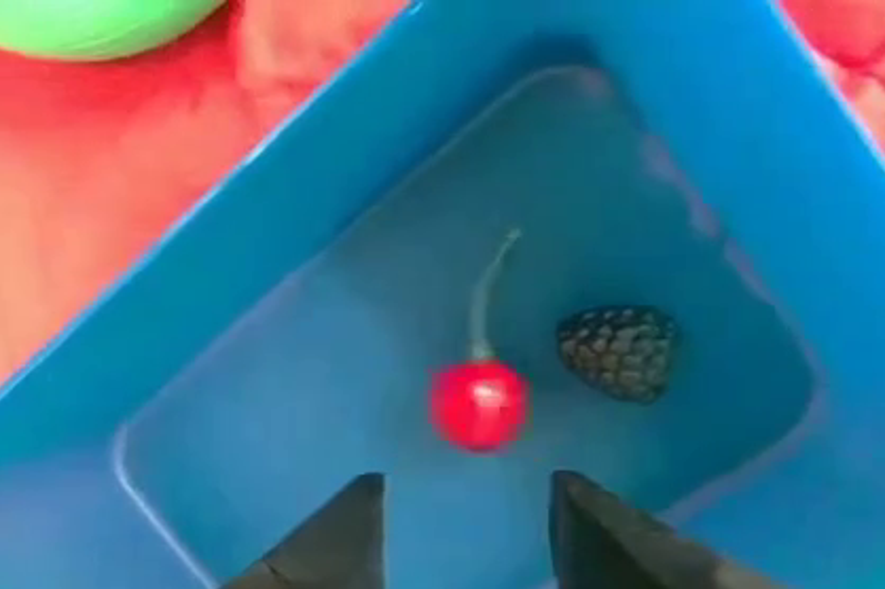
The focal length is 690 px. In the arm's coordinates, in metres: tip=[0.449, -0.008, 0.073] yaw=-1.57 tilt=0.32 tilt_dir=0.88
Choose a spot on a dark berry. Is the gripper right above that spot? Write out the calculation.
Dark berry: at (615, 350)
Where the gripper would land: (517, 423)
Offset right in the image: about 0.022 m
Offset up in the image: about 0.018 m
Image right, in the arm's axes = (cos(yaw), sin(yaw)) = (cos(-1.57), sin(-1.57)) = (0.001, -1.000)
Image up, in the arm's axes = (-sin(yaw), cos(yaw)) = (1.000, 0.001)
Move = offset right * image right + offset up * image up = 0.022 * (0.001, -1.000) + 0.018 * (1.000, 0.001) = (0.018, -0.022) m
Target = tip + move = (0.449, -0.008) + (0.018, -0.022) = (0.467, -0.030) m
Length of the move = sqrt(0.018^2 + (-0.022)^2) = 0.028 m
Lined up (within 0.02 m)? 0.028 >= 0.02, so no
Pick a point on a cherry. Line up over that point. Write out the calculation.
Cherry: at (477, 399)
Where the gripper would land: (517, 423)
Offset right in the image: about -0.009 m
Offset up in the image: about 0.007 m
Image right, in the arm's axes = (cos(yaw), sin(yaw)) = (cos(-1.57), sin(-1.57)) = (0.001, -1.000)
Image up, in the arm's axes = (-sin(yaw), cos(yaw)) = (1.000, 0.001)
Move = offset right * image right + offset up * image up = -0.009 * (0.001, -1.000) + 0.007 * (1.000, 0.001) = (0.007, 0.009) m
Target = tip + move = (0.449, -0.008) + (0.007, 0.009) = (0.456, 0.001) m
Length of the move = sqrt(0.007^2 + 0.009^2) = 0.011 m
Lined up already (within 0.02 m)? 0.011 < 0.02, so yes
